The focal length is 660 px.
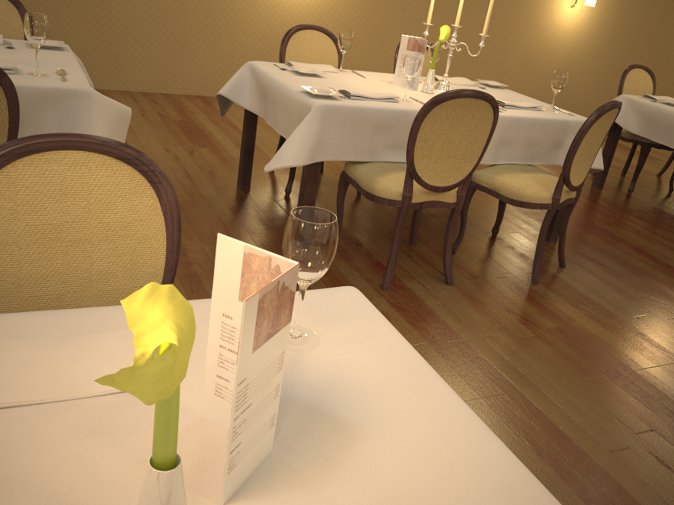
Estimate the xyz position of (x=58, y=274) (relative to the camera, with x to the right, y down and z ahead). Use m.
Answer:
(-0.56, 0.04, 1.34)

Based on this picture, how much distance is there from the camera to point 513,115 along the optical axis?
3449 millimetres

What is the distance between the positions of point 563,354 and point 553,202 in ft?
2.76

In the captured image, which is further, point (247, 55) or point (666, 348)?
point (247, 55)

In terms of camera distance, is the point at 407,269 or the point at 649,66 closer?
the point at 407,269

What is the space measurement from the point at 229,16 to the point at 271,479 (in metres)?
5.72

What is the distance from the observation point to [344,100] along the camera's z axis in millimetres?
3089

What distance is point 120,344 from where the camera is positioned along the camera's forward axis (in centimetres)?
100

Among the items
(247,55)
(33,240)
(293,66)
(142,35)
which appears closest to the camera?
(33,240)

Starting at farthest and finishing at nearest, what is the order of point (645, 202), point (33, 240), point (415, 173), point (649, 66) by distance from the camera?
point (649, 66) → point (645, 202) → point (415, 173) → point (33, 240)

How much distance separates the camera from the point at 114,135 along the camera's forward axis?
8.68 feet

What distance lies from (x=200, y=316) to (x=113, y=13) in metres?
5.14

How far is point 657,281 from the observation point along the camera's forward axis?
368cm

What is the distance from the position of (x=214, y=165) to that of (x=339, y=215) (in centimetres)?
136

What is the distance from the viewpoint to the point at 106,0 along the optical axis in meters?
5.47

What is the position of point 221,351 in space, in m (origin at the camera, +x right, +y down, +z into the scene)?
(-0.15, 0.13, 0.86)

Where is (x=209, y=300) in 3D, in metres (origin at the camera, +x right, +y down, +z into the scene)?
(-0.23, 0.09, 1.20)

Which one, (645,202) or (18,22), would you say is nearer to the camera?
(18,22)

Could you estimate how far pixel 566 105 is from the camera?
8075mm

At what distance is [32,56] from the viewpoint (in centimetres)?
289

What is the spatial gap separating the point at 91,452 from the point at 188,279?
6.77 ft

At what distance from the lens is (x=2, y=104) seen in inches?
81.0

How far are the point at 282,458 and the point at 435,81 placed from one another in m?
3.58
